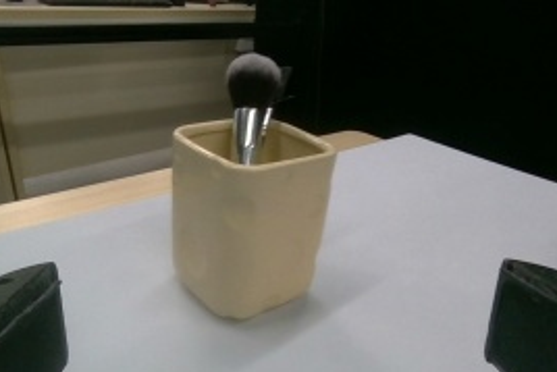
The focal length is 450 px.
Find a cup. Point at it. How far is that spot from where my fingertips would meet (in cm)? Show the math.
Where the fingertips would meet: pixel (269, 279), depth ~ 11.4 cm
Cup: pixel (252, 215), depth ~ 24.6 cm
Ahead = object depth - fingertip depth = 24.6 - 11.4 = 13.2 cm
Right of the fingertips ~ 0.2 cm
Down from the fingertips ~ -2.6 cm
Total distance = sqrt(ahead**2 + right**2 + down**2) = sqrt(13.2**2 + 0.2**2 + (-2.6)**2) = 13.5 cm
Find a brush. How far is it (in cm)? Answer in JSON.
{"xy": [250, 98], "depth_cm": 29.0}
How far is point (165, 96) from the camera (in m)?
1.649
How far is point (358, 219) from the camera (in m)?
0.431
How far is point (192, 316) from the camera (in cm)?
29.5
